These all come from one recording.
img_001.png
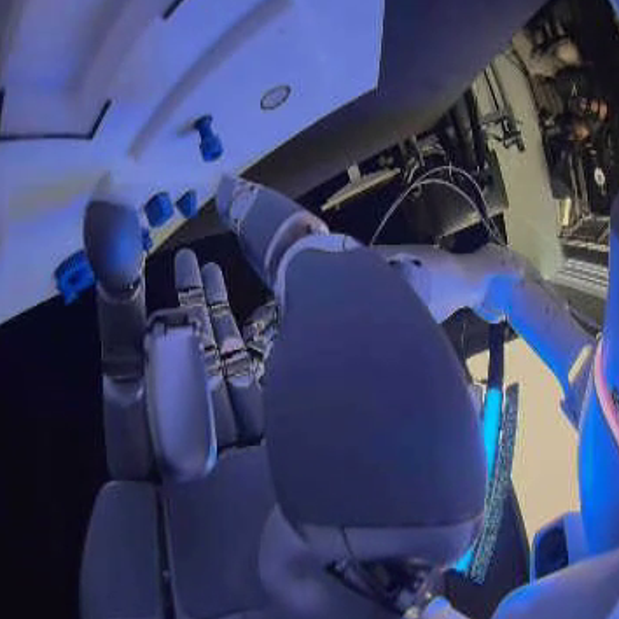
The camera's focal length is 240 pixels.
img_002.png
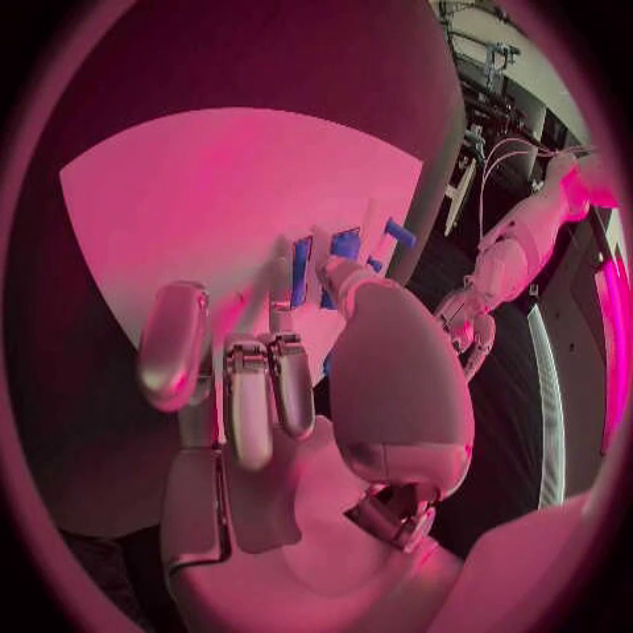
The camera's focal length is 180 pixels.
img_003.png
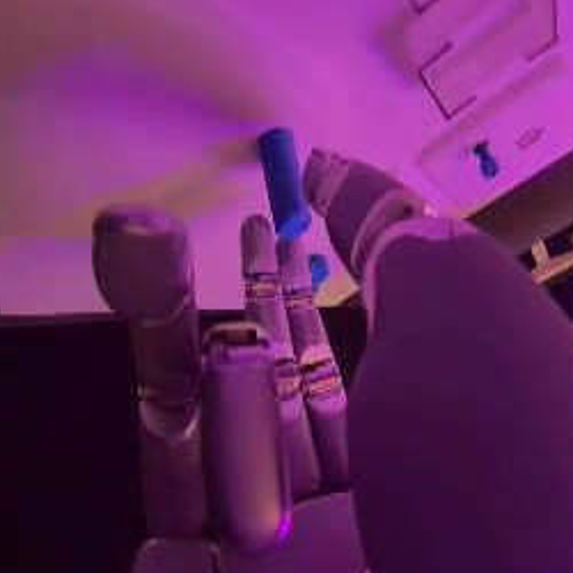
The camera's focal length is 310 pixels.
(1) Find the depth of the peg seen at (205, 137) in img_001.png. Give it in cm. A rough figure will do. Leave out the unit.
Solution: 11
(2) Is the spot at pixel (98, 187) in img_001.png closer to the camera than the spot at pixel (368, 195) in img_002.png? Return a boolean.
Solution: true
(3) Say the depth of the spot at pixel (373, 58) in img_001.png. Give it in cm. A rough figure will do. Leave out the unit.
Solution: 14
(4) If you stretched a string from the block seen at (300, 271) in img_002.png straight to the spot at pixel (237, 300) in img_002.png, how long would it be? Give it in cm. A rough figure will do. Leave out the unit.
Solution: 5
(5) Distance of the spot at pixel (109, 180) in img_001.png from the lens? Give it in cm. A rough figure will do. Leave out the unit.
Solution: 11
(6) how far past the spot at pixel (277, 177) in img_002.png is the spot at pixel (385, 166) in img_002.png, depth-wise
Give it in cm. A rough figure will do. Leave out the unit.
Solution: 7
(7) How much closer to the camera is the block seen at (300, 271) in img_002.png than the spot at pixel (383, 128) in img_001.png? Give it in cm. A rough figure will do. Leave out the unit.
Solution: 23
